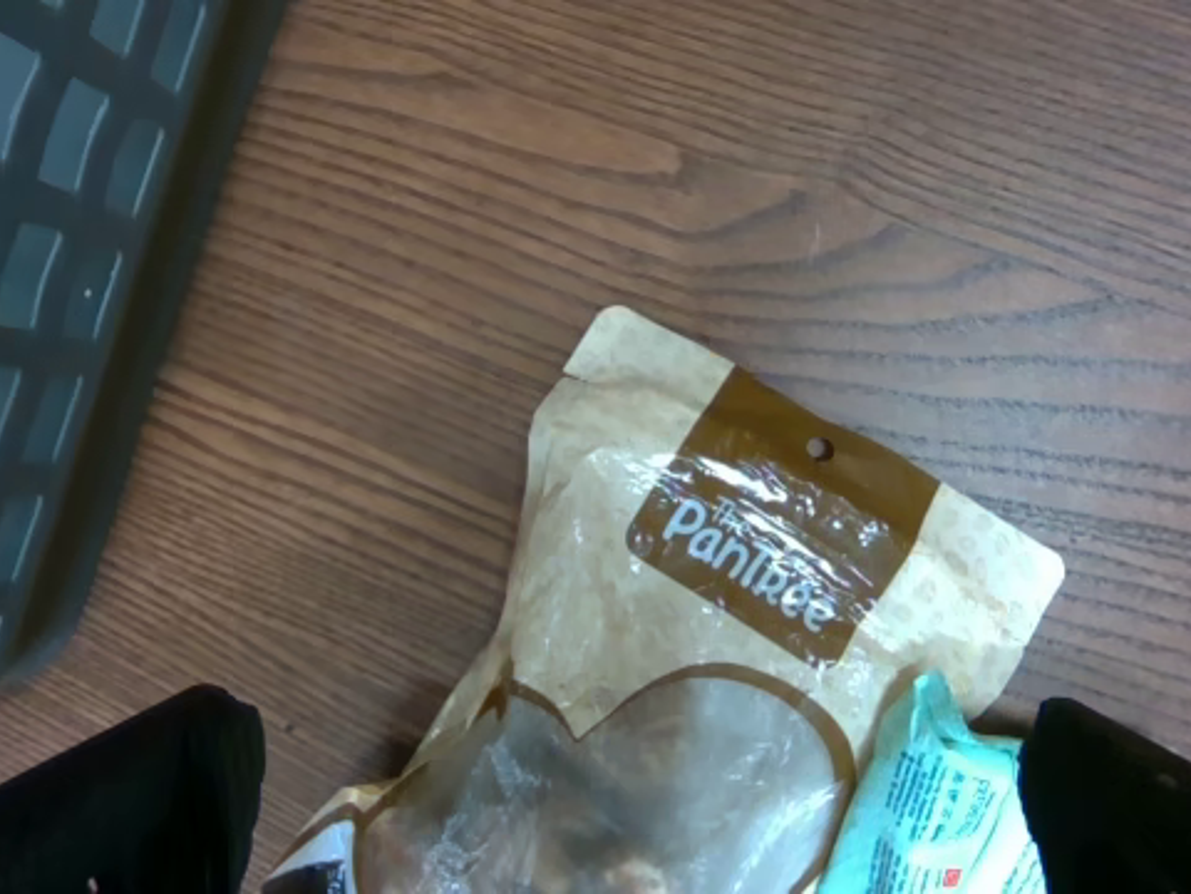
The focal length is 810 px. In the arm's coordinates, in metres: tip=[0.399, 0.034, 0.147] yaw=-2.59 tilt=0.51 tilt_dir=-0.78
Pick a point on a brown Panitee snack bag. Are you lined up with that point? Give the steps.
Brown Panitee snack bag: pixel (760, 572)
Spot straight below the gripper: (689, 590)
Offset right in the picture ≈ 0.019 m
Offset up in the picture ≈ 0.005 m
Picture right, in the arm's axes = (cos(yaw), sin(yaw)) = (cos(-2.59), sin(-2.59)) = (-0.852, -0.524)
Picture up, in the arm's axes = (-sin(yaw), cos(yaw)) = (0.524, -0.852)
Move = offset right × picture right + offset up × picture up = 0.019 × (-0.852, -0.524) + 0.005 × (0.524, -0.852) = (-0.014, -0.014) m
New position = tip + move = (0.399, 0.034) + (-0.014, -0.014) = (0.385, 0.020) m
Distance to move = √((-0.014)² + (-0.014)²) = 0.01980 m
Lined up (within 0.02 m)? 0.01980 < 0.02, so yes
